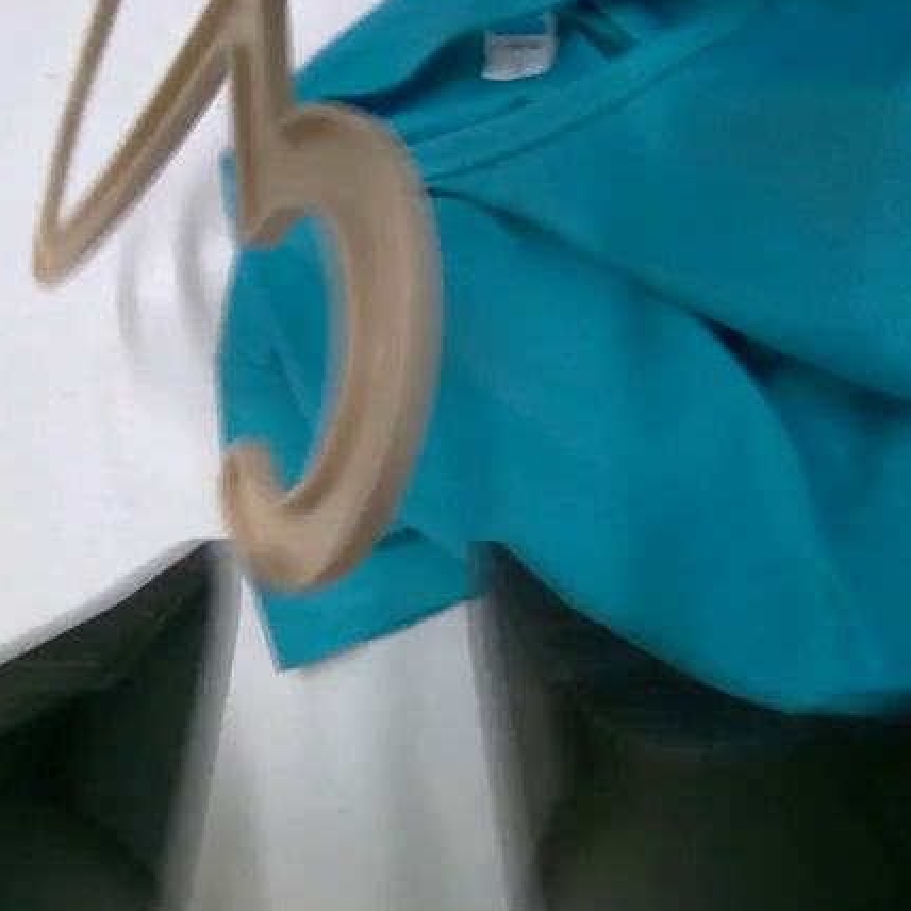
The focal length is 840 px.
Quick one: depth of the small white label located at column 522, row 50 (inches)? Somewhere near 11.3 inches.
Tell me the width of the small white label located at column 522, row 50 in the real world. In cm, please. Around 2.4 centimetres across.
